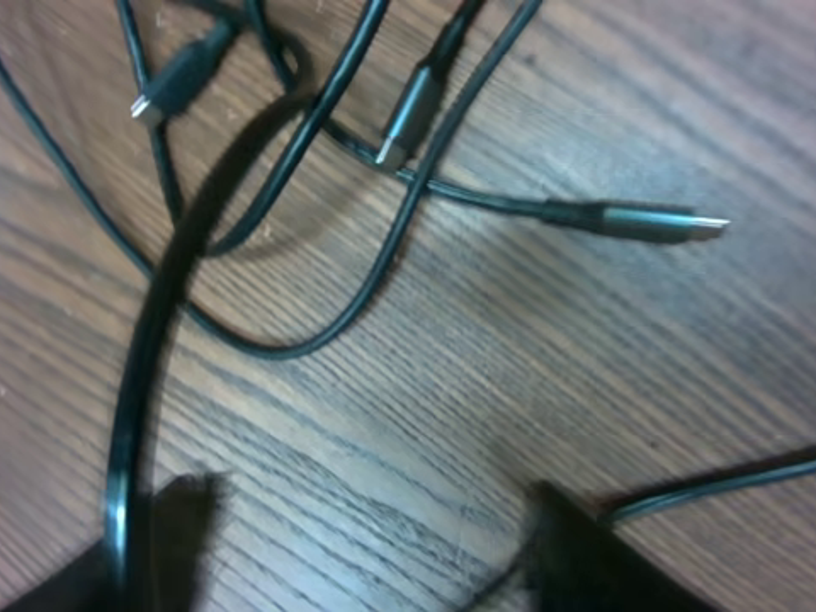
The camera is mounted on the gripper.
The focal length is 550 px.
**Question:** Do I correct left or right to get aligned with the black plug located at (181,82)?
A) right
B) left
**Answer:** B) left

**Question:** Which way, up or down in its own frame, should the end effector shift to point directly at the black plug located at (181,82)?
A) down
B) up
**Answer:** B) up

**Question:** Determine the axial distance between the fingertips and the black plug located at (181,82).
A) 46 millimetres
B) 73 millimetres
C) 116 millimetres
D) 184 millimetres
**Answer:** C) 116 millimetres

